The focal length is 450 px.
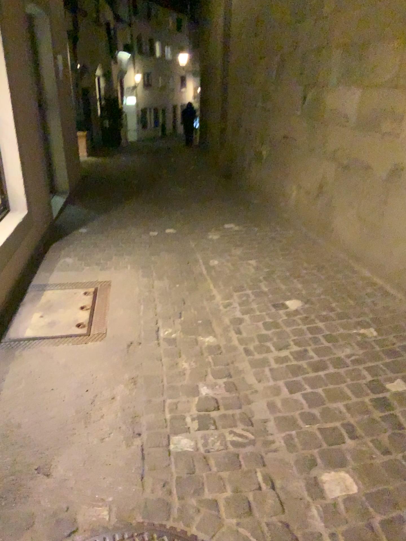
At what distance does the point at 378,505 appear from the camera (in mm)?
1525

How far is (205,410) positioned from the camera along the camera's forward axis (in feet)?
6.51

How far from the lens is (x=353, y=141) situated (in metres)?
3.55

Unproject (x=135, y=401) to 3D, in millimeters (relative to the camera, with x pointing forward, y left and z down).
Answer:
(2021, 302, 619)

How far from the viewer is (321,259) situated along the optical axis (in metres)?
3.60

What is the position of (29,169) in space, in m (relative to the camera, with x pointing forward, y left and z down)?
(3.60, 1.39, -0.77)

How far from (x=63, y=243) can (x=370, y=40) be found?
298 cm

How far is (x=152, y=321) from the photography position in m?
2.72

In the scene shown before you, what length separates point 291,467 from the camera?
5.53 ft

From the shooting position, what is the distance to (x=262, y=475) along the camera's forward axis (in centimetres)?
165

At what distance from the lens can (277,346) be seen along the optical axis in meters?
2.45

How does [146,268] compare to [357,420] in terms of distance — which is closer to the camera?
[357,420]

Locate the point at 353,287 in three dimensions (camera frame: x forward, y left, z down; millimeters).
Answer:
(3078, -1038, 157)

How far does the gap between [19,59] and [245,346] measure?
8.77 feet

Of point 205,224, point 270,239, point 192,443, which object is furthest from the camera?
point 205,224

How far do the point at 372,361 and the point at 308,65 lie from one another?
128 inches

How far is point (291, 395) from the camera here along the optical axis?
6.78ft

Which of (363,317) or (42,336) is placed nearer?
(42,336)

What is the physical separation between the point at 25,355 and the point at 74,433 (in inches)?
27.2

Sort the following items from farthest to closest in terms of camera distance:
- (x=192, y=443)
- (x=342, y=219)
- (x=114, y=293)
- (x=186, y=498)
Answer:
(x=342, y=219), (x=114, y=293), (x=192, y=443), (x=186, y=498)

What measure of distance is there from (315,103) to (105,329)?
3.05 metres

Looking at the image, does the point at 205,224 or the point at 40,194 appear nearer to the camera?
the point at 40,194

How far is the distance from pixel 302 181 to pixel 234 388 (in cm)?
297
